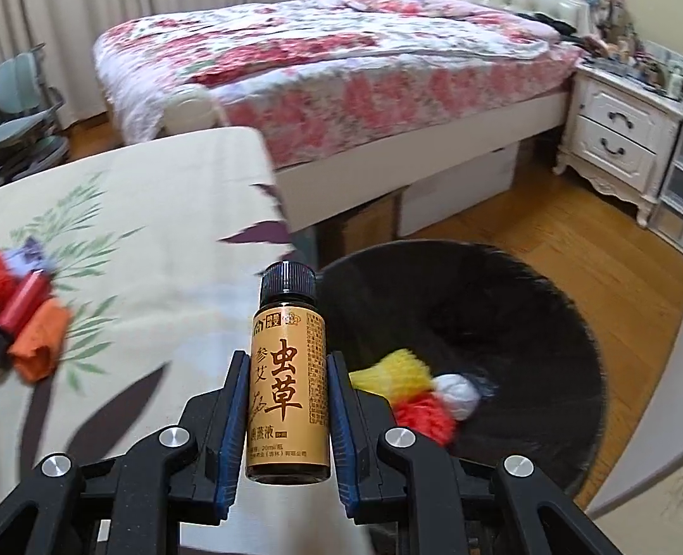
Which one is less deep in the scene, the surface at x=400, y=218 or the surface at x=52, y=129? Closer: the surface at x=400, y=218
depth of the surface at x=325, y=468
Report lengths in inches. About 3.8 inches.
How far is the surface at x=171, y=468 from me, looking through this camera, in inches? That's 2.6 inches.
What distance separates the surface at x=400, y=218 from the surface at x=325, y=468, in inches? 45.7 inches
